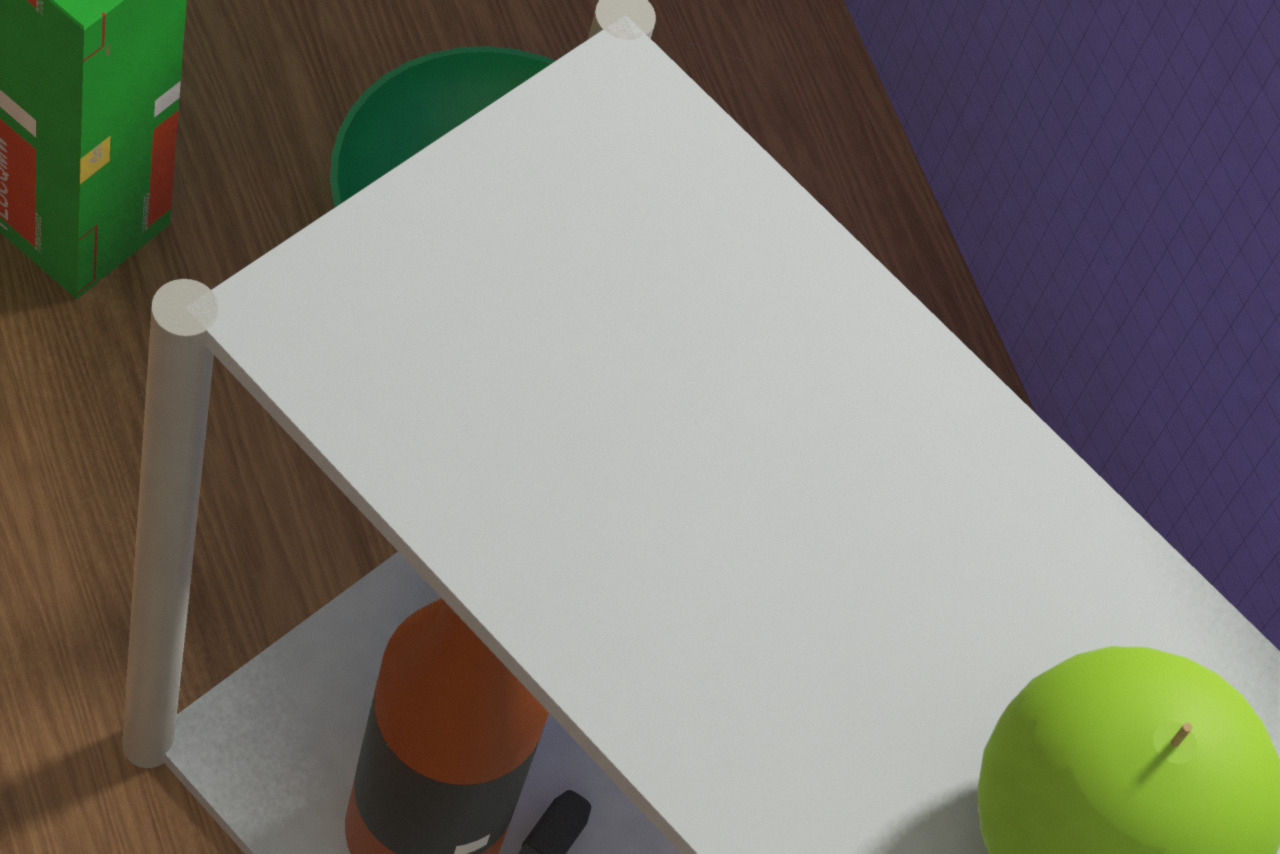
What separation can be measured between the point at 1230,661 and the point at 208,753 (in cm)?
43.2

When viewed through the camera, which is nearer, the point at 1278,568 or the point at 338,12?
the point at 1278,568

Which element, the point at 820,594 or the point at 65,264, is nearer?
the point at 820,594

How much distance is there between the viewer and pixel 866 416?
3.037 feet

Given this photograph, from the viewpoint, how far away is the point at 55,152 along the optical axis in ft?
3.907

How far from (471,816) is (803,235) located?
0.855 feet

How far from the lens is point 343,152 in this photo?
129.1 centimetres

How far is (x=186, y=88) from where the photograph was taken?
4.358ft

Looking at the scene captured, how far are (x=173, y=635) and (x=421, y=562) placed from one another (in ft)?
0.741

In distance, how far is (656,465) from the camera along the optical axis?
90.5cm

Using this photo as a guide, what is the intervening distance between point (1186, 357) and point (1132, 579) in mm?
289

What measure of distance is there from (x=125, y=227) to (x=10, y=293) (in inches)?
2.18

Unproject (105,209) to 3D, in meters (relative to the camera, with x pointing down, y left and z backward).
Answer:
(-0.086, 0.212, -1.230)

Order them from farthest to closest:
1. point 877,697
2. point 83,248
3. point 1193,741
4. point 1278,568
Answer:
point 83,248 → point 1278,568 → point 877,697 → point 1193,741

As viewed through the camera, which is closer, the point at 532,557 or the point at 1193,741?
the point at 1193,741

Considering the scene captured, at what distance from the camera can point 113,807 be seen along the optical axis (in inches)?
45.86

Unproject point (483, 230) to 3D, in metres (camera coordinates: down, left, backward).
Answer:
(-0.059, 0.047, -0.934)

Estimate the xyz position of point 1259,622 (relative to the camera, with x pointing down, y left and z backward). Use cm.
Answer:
(7.4, -23.6, -117.9)

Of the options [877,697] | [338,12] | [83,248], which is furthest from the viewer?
[338,12]

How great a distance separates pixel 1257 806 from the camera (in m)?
0.808

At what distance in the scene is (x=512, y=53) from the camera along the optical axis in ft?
4.350

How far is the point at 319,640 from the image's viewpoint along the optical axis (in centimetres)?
120.3

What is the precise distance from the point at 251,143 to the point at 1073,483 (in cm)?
51.1
